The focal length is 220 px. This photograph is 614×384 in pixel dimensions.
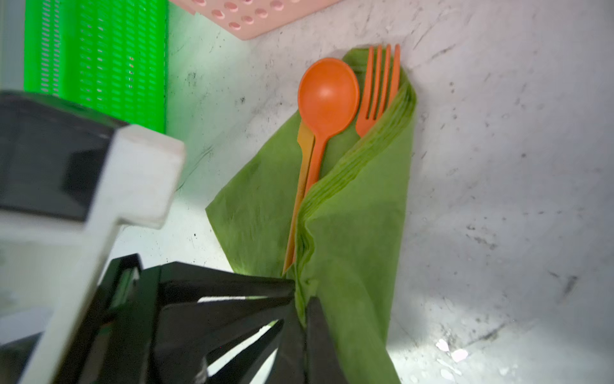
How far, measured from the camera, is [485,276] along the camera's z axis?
106 mm

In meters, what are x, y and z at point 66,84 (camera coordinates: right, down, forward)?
(-0.203, -0.081, 0.183)

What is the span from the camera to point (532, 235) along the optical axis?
9.8 cm

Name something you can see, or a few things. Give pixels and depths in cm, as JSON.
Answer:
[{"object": "green tray", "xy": [99, 60], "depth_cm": 20.9}, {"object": "fork", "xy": [378, 96], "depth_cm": 13.2}, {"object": "spoon", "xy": [326, 96], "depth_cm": 14.2}, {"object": "knife", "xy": [304, 159], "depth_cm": 16.0}]

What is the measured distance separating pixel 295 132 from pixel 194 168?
14.6 cm

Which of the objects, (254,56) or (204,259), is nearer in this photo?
(254,56)

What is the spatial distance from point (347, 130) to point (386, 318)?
11.0 cm

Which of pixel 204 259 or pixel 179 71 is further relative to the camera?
pixel 179 71

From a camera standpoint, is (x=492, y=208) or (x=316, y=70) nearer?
(x=492, y=208)

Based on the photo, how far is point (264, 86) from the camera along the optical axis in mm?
190

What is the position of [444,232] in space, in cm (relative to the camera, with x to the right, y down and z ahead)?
(7.6, 2.4, 11.6)

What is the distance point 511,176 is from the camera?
4.05 inches

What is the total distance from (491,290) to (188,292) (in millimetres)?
154

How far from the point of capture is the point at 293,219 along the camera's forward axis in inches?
6.53

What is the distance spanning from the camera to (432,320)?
0.118m

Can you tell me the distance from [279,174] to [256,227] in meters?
0.049

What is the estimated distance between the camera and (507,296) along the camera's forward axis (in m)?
0.102

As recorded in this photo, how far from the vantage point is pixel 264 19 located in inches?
6.55
